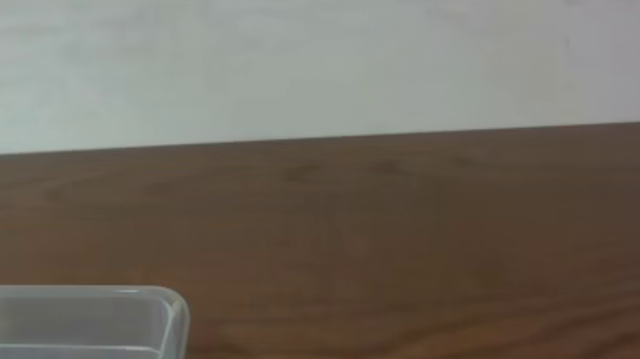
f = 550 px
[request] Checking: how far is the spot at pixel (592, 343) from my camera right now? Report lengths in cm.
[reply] 34.9 centimetres.
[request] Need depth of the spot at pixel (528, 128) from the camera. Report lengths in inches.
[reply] 25.0 inches.
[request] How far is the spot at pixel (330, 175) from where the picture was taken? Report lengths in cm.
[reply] 54.3 centimetres.
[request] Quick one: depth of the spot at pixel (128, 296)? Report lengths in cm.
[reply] 22.9 centimetres.
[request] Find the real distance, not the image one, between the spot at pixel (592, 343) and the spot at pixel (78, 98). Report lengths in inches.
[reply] 20.1 inches.
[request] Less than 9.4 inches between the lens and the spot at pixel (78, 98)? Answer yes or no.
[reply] No.
